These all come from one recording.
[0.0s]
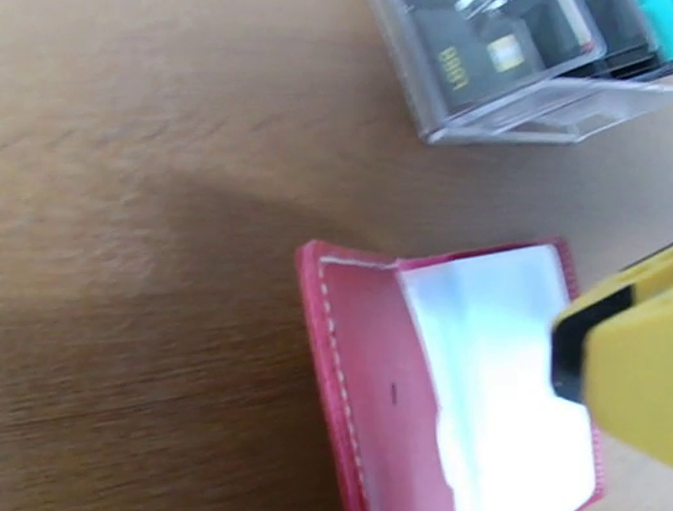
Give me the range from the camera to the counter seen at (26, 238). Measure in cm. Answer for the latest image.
11.9 cm

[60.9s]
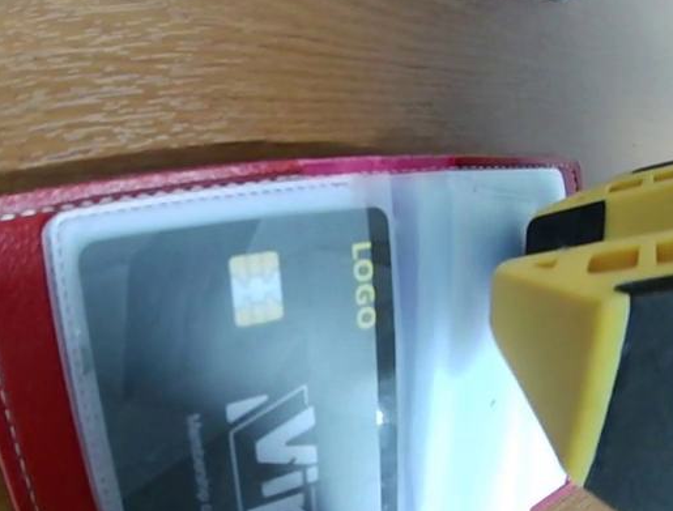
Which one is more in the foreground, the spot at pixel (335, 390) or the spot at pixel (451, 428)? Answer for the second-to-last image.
the spot at pixel (335, 390)

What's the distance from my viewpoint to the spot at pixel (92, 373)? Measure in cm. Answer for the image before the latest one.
11.9 cm

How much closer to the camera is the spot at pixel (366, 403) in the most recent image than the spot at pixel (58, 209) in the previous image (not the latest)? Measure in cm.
3.0 cm

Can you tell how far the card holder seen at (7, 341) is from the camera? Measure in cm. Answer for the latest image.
6.4 cm

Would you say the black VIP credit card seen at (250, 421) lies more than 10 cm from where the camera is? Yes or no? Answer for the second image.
no

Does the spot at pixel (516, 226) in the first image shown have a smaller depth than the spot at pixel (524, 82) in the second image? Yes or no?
no

